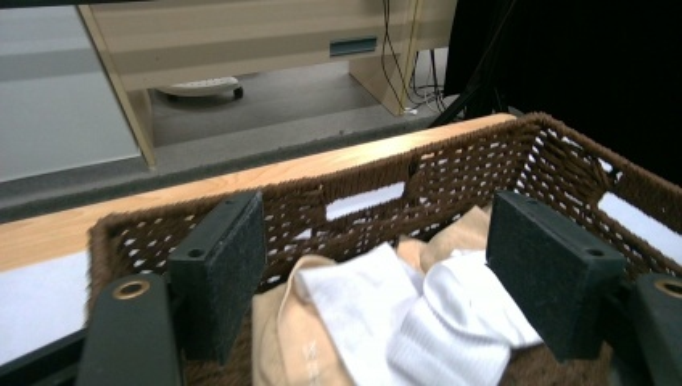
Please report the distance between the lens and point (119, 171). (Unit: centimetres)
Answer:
approximately 135.4 centimetres
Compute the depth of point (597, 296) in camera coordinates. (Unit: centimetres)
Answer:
approximately 6.7 centimetres
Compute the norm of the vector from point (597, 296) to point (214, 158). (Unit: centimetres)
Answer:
approximately 153.0 centimetres
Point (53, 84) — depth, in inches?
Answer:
approximately 43.2 inches
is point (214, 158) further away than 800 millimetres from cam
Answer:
yes
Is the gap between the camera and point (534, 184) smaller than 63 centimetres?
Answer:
yes
